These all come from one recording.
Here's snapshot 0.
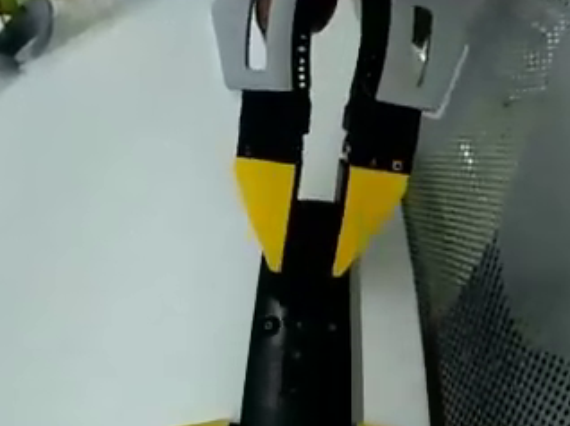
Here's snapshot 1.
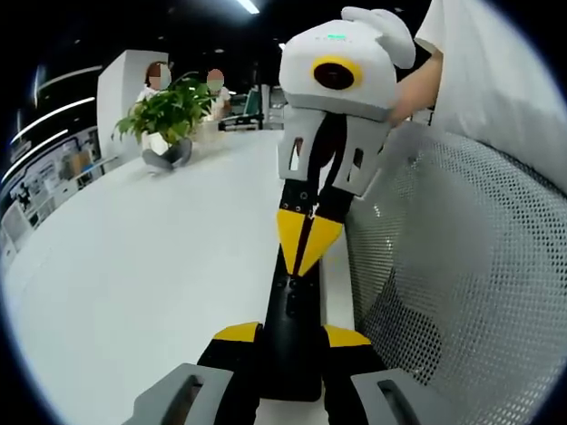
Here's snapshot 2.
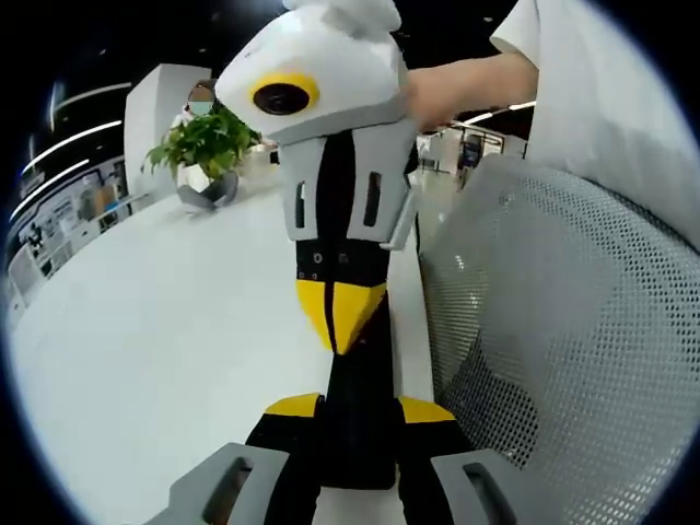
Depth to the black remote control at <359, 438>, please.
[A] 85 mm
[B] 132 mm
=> [A] 85 mm
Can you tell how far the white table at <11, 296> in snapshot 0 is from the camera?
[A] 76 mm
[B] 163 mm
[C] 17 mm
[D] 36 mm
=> [B] 163 mm
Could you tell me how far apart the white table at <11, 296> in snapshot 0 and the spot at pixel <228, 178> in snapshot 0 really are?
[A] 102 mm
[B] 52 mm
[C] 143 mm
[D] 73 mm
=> [C] 143 mm
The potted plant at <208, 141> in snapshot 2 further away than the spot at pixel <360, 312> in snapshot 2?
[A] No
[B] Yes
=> [B] Yes
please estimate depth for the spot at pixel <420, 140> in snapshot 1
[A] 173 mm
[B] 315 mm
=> [A] 173 mm
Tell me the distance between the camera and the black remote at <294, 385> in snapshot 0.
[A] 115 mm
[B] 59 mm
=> [A] 115 mm
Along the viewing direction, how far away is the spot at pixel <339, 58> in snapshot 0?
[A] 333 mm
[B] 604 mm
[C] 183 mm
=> [A] 333 mm
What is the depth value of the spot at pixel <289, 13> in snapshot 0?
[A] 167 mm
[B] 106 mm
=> [B] 106 mm
